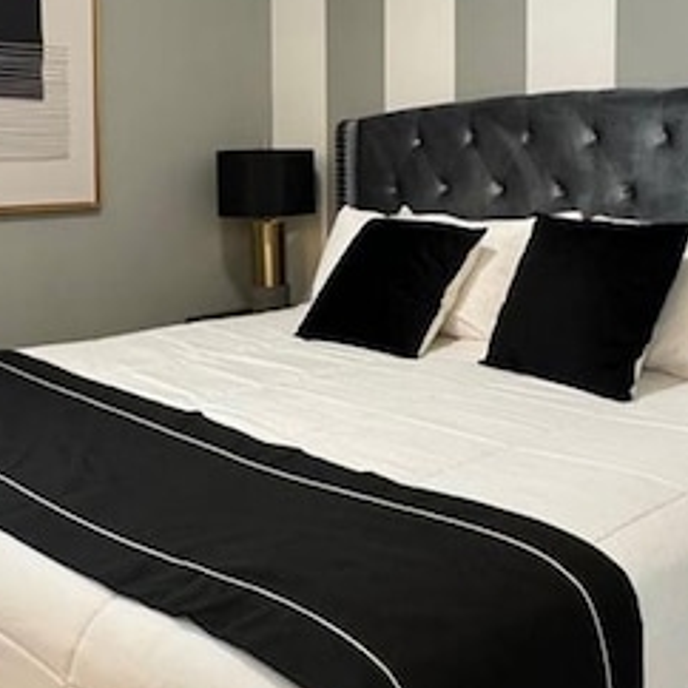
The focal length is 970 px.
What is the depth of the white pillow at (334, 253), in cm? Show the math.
Edge pixels: (379, 216), (308, 300)
Physical size ≈ 36.6 cm
Size in pixels = √((379 - 308)² + (300 - 216)²) = 110 px
Distance = focal length × physical size / size in pixels = 970 × 36.6 / 110 = 322.7 cm
